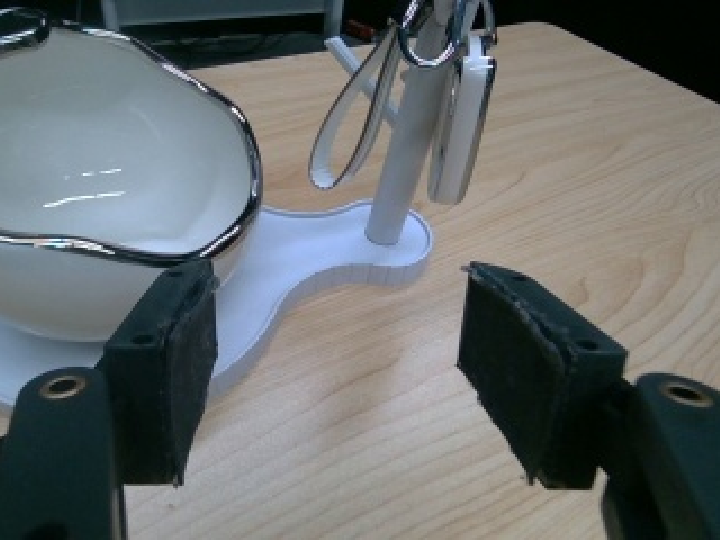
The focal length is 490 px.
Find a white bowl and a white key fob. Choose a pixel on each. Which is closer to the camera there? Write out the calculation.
White bowl: pixel (79, 156), depth ≈ 23.6 cm
White key fob: pixel (462, 109), depth ≈ 18.1 cm
Compare the depths: 18.1 < 23.6
Closer to the camera: white key fob
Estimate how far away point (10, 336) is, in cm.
21.8
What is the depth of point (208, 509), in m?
0.19
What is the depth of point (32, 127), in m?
0.22
